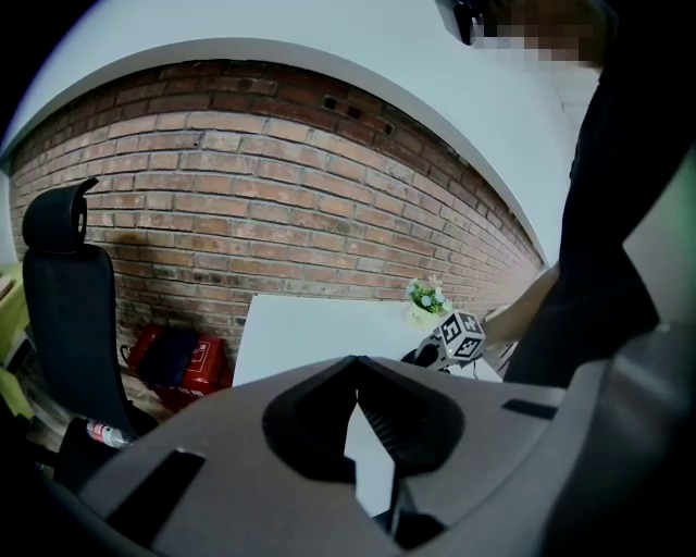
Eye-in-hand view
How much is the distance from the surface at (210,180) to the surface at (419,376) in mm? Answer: 594
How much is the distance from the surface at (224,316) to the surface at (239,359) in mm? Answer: 322
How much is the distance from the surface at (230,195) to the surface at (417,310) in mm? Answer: 739
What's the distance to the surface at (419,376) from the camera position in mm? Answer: 74
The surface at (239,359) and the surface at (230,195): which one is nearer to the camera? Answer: surface at (239,359)
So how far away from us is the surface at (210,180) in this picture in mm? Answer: 334
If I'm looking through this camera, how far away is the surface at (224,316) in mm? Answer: 525
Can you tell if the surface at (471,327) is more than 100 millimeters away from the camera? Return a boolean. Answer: true
